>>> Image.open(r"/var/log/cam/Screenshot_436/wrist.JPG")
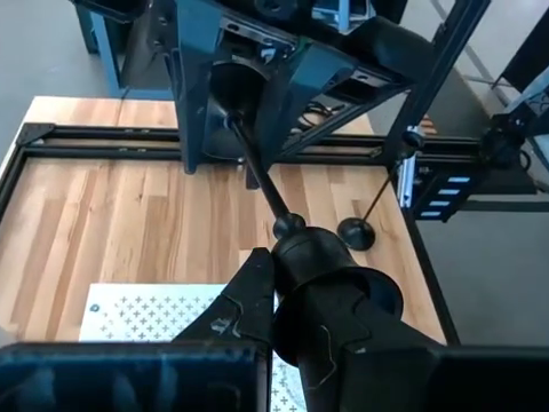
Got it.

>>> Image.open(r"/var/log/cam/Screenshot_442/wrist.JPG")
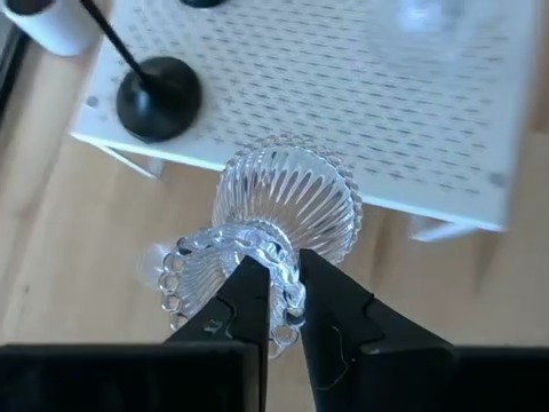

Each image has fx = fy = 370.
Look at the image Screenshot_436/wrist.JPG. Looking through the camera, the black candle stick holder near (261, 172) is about 0.164 m away.
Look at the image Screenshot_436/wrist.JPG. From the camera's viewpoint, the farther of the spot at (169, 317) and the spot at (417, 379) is the spot at (169, 317).
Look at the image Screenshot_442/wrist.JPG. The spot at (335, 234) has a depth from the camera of 0.142 m.
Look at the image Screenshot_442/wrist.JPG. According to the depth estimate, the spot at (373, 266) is 0.400 m from the camera.
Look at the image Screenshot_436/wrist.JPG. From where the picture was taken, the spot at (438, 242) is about 1.807 m away.
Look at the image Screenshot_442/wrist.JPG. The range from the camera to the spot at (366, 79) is 0.272 m.
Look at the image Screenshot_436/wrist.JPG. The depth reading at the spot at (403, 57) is 0.194 m.
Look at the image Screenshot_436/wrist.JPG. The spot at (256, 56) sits 0.196 m from the camera.
